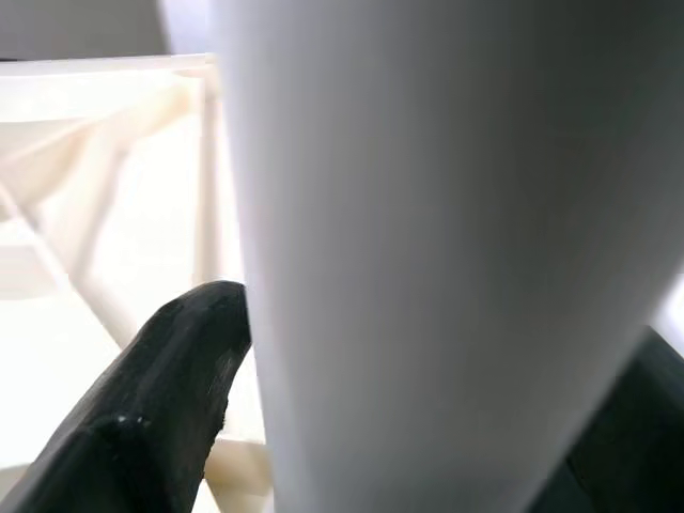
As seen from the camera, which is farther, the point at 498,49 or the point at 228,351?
the point at 228,351

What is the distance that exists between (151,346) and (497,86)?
0.184ft

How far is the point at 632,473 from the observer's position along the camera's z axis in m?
0.063

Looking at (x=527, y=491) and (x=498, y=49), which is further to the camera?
(x=527, y=491)

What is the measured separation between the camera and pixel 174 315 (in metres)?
0.067

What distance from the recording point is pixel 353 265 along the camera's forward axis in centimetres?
5.4

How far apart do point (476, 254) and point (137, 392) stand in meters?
0.045

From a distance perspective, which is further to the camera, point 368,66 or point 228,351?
point 228,351

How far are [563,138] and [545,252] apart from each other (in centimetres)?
1.3

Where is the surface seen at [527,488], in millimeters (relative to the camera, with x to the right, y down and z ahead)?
(28, 35, 63)

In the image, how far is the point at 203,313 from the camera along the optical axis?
2.76 inches

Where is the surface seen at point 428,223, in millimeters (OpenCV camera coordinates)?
(10, -3, 48)

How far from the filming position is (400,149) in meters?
0.048

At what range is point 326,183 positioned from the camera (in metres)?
0.055

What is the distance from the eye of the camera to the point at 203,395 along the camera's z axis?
6.8cm

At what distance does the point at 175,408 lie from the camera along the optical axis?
62 mm

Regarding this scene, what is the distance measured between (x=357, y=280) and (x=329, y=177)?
0.013 m

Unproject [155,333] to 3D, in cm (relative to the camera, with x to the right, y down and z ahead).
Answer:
(-2.8, 1.2, 6.4)

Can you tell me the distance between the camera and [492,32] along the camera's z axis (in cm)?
4.2

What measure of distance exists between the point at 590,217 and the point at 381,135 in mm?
27

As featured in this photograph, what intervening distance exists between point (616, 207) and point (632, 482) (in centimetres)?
4.2
